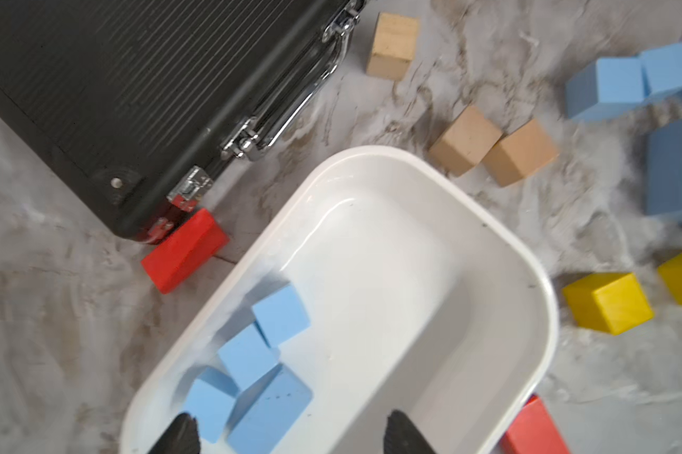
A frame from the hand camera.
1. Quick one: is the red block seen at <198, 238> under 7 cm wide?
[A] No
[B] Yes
B
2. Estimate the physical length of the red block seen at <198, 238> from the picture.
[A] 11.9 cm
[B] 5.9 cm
B
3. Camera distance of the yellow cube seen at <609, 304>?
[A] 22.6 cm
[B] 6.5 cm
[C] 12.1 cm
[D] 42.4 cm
A
